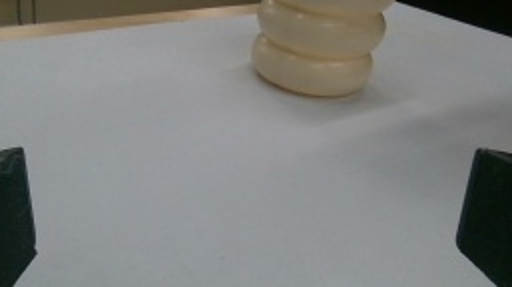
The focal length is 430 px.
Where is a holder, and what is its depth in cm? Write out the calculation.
Location: (323, 20)
Edge pixels: (257, 10), (382, 34)
Size in the image = √((382 - 257)² + (34 - 10)²) = 127 px
Actual size ≈ 9.9 cm
Distance = focal length · actual size / size in the image = 430 · 9.9 / 127 = 33.5 cm
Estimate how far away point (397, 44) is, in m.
0.495
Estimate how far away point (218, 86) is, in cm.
35.6
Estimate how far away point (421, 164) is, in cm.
28.4
